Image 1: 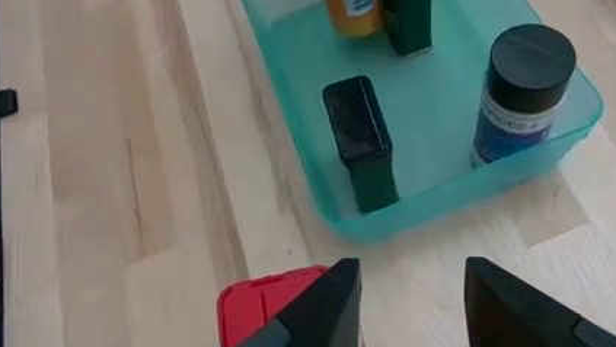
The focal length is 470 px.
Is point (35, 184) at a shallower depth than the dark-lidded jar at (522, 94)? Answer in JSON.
{"result": false}
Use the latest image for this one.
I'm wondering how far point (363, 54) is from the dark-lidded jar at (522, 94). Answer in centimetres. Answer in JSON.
{"result_cm": 19.0}
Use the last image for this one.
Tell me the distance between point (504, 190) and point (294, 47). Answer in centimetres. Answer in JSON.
{"result_cm": 21.9}
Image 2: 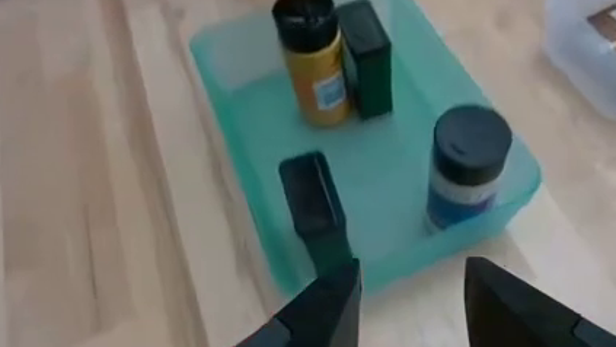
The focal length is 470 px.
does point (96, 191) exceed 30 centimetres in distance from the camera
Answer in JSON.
{"result": true}
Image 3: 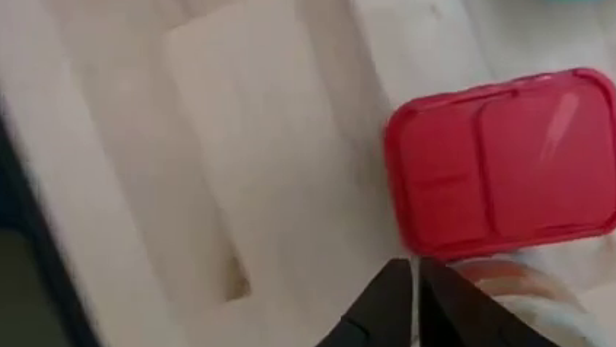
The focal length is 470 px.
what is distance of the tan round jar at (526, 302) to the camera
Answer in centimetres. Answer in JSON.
{"result_cm": 10.1}
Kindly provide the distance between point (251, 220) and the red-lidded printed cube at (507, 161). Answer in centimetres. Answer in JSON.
{"result_cm": 14.0}
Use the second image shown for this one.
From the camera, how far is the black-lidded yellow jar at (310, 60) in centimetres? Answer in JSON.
{"result_cm": 35.2}
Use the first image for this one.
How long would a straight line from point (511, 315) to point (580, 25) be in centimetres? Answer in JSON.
{"result_cm": 38.4}
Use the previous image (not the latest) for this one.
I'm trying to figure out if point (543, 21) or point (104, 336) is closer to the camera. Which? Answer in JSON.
{"result": "point (104, 336)"}
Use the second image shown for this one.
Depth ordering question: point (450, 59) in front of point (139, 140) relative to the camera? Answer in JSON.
{"result": true}
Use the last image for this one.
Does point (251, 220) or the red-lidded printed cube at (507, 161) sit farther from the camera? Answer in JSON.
{"result": "point (251, 220)"}
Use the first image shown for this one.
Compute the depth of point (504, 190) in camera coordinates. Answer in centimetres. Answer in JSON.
{"result_cm": 32.3}
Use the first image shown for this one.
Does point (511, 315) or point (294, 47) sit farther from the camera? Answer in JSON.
{"result": "point (294, 47)"}
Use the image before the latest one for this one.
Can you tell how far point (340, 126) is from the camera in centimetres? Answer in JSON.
{"result_cm": 41.8}
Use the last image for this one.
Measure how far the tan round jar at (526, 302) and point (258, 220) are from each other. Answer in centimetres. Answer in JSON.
{"result_cm": 15.1}
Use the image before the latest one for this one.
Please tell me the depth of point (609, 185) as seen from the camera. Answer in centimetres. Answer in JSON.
{"result_cm": 34.4}
